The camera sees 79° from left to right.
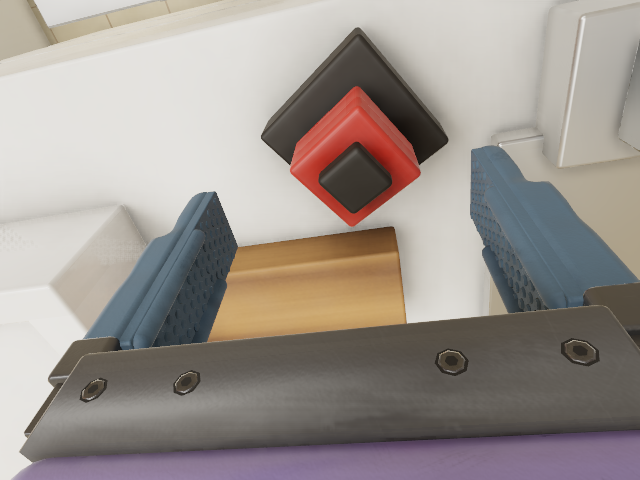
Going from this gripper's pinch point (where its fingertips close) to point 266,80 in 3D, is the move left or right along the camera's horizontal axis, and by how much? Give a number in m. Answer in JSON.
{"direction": "left", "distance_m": 0.034}

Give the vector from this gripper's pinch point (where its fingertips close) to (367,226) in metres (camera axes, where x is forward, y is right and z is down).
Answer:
(0.072, 0.018, 0.007)

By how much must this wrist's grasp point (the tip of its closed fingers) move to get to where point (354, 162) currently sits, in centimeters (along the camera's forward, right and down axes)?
(-1.9, 0.3, -1.2)

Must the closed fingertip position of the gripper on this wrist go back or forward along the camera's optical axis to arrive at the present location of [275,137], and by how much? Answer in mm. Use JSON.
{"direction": "forward", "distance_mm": 21}

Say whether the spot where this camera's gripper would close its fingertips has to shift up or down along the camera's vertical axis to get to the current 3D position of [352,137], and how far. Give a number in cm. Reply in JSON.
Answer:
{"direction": "up", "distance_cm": 2.1}

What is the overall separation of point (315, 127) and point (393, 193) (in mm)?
42

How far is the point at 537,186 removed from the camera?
0.108m

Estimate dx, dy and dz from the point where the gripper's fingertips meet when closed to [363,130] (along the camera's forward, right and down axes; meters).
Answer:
(-0.017, 0.006, -0.023)

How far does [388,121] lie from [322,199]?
0.134 feet

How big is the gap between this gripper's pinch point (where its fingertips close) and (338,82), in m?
0.049

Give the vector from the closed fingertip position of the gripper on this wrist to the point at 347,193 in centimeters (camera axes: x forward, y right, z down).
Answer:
(-1.1, 0.1, -0.2)

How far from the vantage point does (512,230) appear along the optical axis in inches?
3.86

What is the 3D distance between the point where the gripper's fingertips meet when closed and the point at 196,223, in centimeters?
5.5

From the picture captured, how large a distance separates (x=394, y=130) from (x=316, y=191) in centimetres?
3.9

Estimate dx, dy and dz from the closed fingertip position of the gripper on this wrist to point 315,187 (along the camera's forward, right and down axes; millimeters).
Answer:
(-3, -11, -5)

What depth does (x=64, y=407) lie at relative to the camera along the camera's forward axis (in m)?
0.067

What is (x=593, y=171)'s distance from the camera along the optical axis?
185mm

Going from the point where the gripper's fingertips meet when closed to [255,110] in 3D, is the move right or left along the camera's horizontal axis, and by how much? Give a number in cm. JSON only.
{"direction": "left", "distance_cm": 4.0}

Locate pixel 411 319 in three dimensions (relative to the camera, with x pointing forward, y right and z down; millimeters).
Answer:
(267, 62, 54)

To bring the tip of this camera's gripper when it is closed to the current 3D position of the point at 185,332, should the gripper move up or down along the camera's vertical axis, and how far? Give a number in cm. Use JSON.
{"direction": "down", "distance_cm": 4.2}
